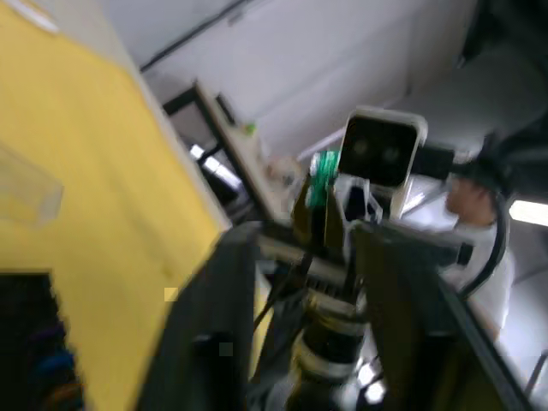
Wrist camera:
Is pixel [25, 375] more remote from the camera than pixel [467, 317]? (Y/N)
Y.
Range to pixel [30, 38]?
Maybe 0.372 m.
closer one? pixel [250, 338] / pixel [367, 167]
Pixel [250, 338] is the nearer one.
Say the depth of pixel [405, 161].
The camera is 0.207 m from pixel [405, 161].
Compute the norm of the vector from pixel [250, 338] to pixel [467, 317].
approx 0.041 m
From where this photo was taken, how far away is pixel [408, 281]?
Roughly 0.070 m from the viewpoint.
